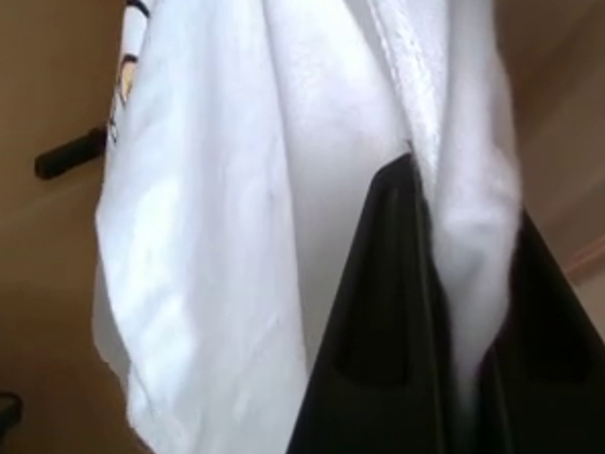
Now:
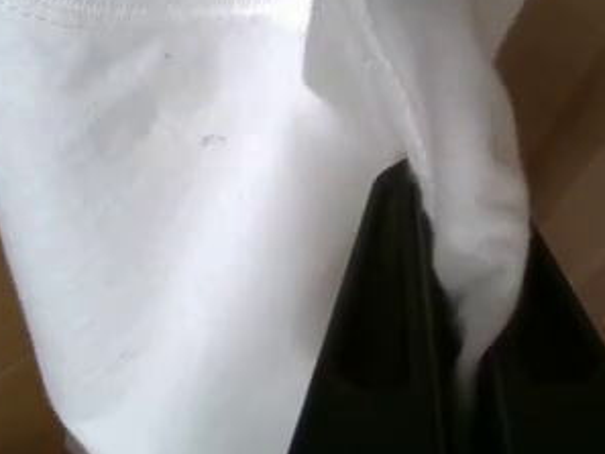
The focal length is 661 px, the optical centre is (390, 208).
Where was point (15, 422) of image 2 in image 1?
out of view
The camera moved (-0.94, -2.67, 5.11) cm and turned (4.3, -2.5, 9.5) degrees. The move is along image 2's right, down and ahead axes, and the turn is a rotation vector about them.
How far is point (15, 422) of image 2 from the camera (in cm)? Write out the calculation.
Match in image 1: out of view, so can't triangulate
Depth by eye ≈ 98.2 cm
